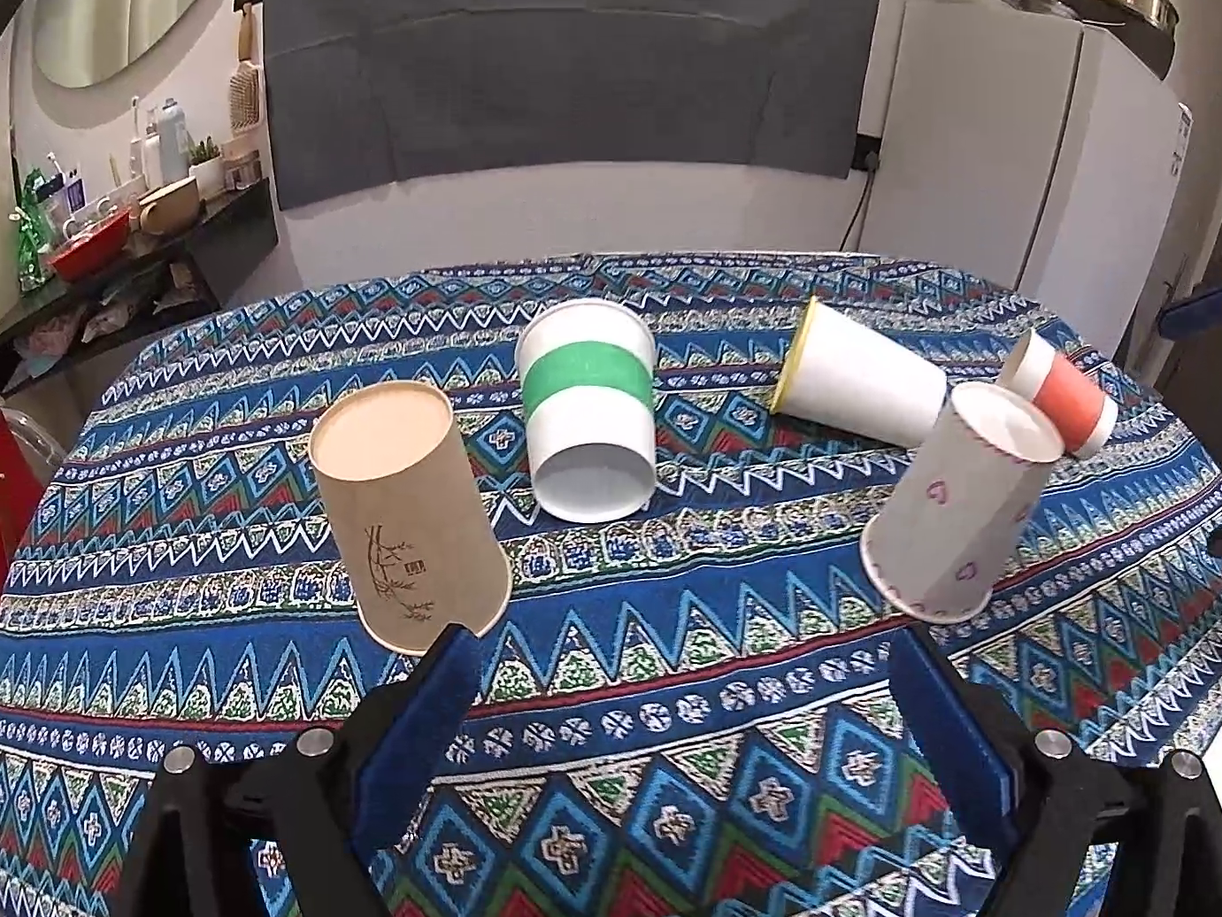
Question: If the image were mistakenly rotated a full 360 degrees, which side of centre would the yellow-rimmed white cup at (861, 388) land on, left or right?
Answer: right

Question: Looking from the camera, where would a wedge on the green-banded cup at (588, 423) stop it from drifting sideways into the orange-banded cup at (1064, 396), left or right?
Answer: right

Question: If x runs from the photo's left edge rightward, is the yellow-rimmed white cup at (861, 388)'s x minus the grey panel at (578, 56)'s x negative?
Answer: no

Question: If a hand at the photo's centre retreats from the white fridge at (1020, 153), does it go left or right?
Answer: left

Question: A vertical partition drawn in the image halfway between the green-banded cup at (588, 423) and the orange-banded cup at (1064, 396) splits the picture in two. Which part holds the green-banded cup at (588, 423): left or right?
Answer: left

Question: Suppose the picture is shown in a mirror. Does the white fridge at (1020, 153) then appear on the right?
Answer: no

